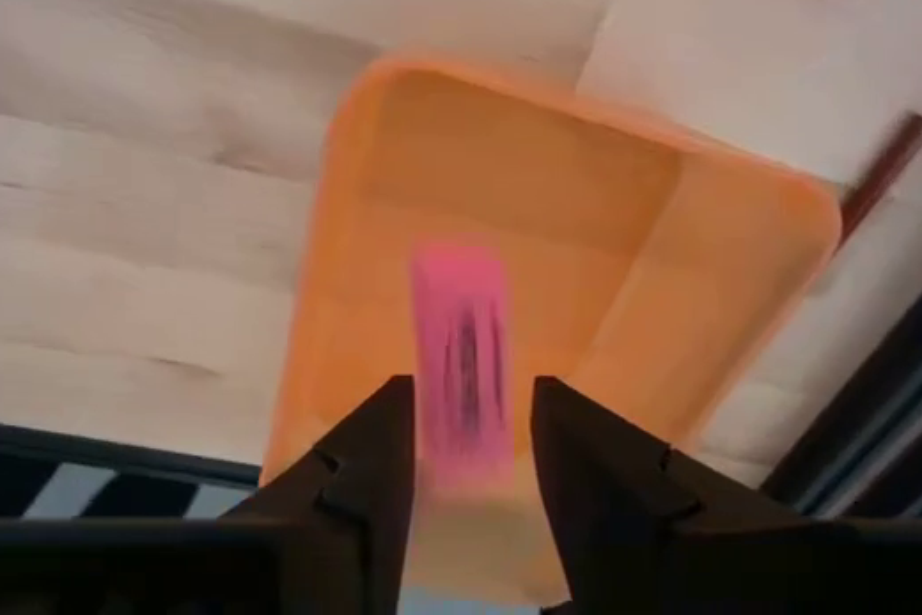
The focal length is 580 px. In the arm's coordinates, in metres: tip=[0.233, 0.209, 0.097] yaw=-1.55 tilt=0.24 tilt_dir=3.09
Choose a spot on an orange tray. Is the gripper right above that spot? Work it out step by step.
Orange tray: at (664, 236)
Spot straight below the gripper: (463, 190)
Error right in the picture ≈ 0.069 m
Error up in the picture ≈ -0.016 m
Picture right, in the arm's axes = (cos(yaw), sin(yaw)) = (cos(-1.55), sin(-1.55)) = (0.021, -1.000)
Picture up, in the arm's axes = (-sin(yaw), cos(yaw)) = (1.000, 0.021)
Move = error right × picture right + error up × picture up = 0.069 × (0.021, -1.000) + (-0.016) × (1.000, 0.021) = (-0.015, -0.069) m
Goal = tip + move = (0.233, 0.209) + (-0.015, -0.069) = (0.218, 0.140) m
Distance to move = √((-0.015)² + (-0.069)²) = 0.071 m
Lined up (within 0.02 m)? 0.071 ≥ 0.02, so no
